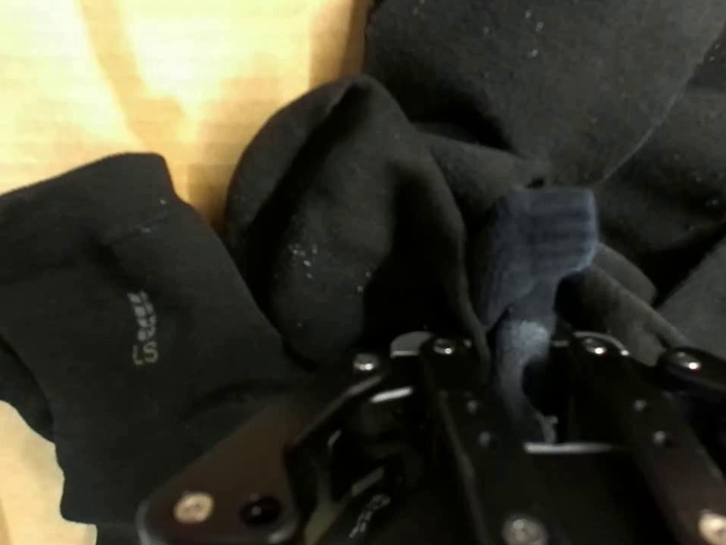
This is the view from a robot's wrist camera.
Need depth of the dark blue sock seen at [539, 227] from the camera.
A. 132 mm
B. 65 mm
A.
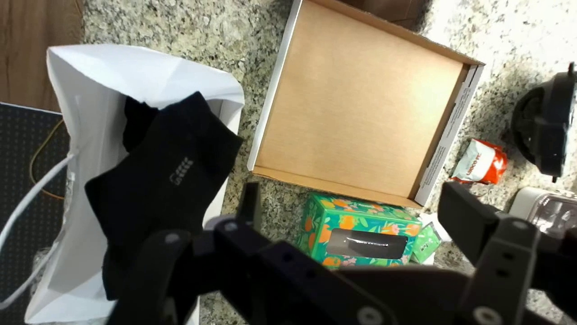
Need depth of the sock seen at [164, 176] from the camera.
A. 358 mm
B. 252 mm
B.
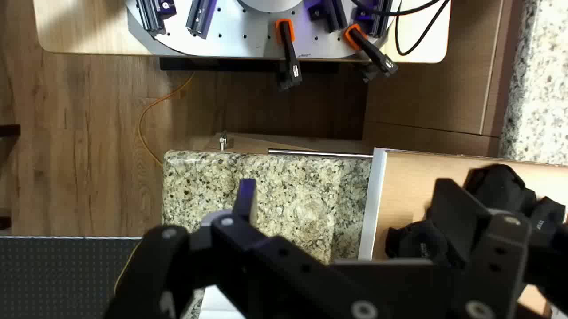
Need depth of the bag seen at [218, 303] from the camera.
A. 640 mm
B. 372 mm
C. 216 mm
B.
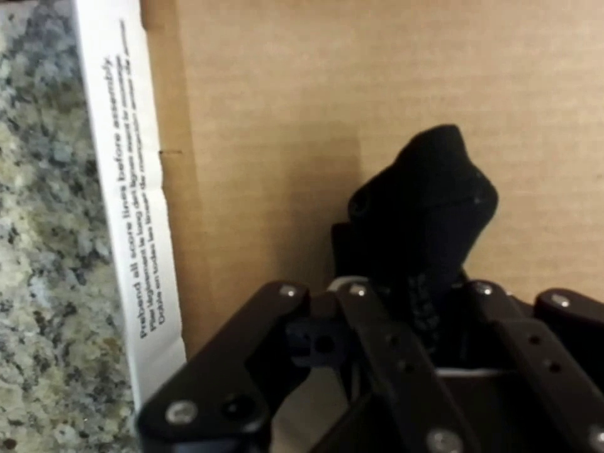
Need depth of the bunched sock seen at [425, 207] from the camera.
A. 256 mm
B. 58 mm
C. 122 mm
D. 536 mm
C.
